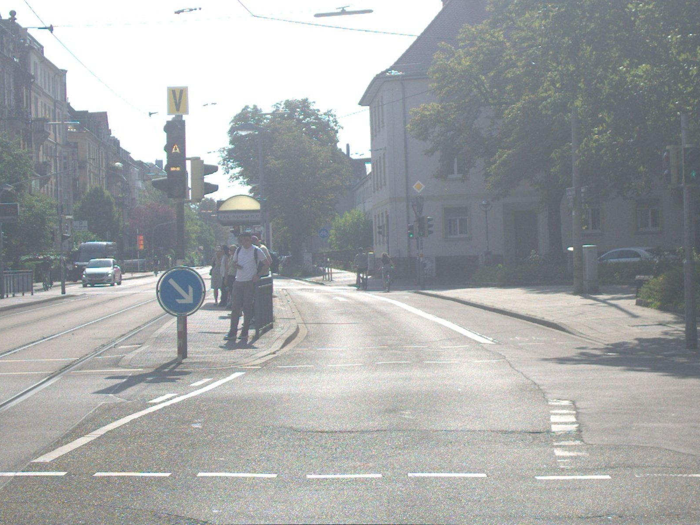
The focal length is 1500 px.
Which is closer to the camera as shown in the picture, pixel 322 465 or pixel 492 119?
pixel 322 465

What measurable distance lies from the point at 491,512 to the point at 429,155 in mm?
67702

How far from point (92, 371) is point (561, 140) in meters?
36.7

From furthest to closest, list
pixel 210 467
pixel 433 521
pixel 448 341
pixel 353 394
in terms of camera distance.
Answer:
pixel 448 341, pixel 353 394, pixel 210 467, pixel 433 521

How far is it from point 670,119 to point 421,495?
2107 centimetres

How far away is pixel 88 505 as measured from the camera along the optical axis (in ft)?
29.2

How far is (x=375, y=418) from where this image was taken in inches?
526

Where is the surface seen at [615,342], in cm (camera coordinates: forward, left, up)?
(2505, -443, -132)

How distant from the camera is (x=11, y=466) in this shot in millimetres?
10395

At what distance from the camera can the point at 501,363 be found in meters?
20.1

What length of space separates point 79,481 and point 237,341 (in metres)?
14.5

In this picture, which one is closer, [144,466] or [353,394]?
[144,466]

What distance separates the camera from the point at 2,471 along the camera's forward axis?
10.3 metres

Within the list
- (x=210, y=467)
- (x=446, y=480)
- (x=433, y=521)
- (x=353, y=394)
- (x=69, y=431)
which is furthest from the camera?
(x=353, y=394)

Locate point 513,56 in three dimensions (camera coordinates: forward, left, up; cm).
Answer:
(6584, -716, 899)

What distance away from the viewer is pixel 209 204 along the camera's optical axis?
20.6m

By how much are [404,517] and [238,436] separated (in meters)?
3.97

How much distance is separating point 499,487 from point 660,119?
20162mm

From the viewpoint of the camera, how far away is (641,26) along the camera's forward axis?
28532mm

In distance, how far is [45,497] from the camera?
9.18 meters

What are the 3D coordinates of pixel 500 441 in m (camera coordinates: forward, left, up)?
(11.72, -1.17, -1.39)

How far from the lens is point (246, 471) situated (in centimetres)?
1026
